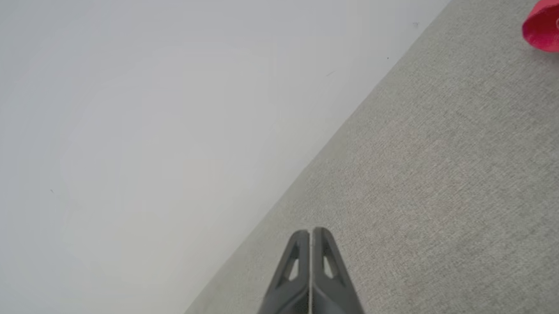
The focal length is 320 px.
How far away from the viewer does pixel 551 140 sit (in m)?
0.155

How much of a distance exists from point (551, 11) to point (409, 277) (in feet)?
0.542

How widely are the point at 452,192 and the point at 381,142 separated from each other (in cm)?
10.9

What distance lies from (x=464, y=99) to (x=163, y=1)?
37.7 centimetres

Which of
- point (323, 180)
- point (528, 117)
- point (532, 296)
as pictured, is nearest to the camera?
point (532, 296)

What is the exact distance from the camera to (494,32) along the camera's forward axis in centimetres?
24.3

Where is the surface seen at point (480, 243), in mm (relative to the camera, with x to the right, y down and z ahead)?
(108, 47, 158)

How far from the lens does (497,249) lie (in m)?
0.149

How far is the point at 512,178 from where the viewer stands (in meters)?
0.162

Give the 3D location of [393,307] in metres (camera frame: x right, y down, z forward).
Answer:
(0.070, 0.093, 0.182)

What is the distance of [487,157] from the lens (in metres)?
0.183

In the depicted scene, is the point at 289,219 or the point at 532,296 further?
the point at 289,219

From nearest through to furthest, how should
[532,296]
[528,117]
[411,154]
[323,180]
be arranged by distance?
1. [532,296]
2. [528,117]
3. [411,154]
4. [323,180]

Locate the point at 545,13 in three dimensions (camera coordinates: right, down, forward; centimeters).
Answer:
(14.1, -7.7, 15.8)

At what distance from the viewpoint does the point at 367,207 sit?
9.99 inches

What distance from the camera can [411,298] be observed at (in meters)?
0.176

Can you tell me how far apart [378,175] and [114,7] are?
38.2 cm

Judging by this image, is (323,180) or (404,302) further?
(323,180)

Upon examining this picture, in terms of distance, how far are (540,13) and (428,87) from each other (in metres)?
0.120

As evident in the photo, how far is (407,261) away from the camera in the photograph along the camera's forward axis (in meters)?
0.191

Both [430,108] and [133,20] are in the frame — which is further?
[133,20]

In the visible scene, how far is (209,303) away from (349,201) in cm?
32.9

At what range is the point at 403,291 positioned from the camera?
182 millimetres
